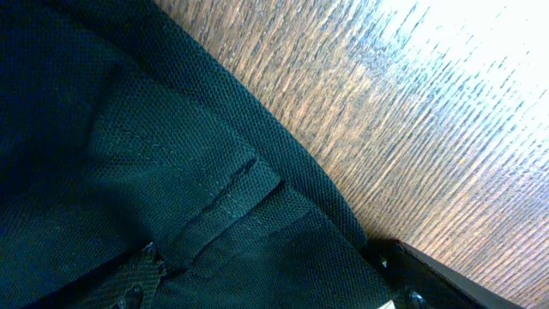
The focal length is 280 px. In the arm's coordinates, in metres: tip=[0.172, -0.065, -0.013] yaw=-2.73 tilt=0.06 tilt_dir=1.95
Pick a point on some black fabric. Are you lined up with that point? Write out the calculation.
Black fabric: at (149, 157)
Going straight down, the gripper lands at: (271, 255)
Offset right in the picture ≈ -0.033 m
Offset up in the picture ≈ 0.039 m
Picture right, in the arm's axes = (cos(yaw), sin(yaw)) = (cos(-2.73), sin(-2.73)) = (-0.916, -0.400)
Picture up, in the arm's axes = (-sin(yaw), cos(yaw)) = (0.400, -0.916)
Move = offset right × picture right + offset up × picture up = -0.033 × (-0.916, -0.400) + 0.039 × (0.400, -0.916) = (0.046, -0.023) m
Goal = tip + move = (0.172, -0.065) + (0.046, -0.023) = (0.218, -0.088) m
Length of the move = √(0.046² + (-0.023)²) = 0.051 m
Lined up (within 0.02 m)? 0.051 ≥ 0.02, so no
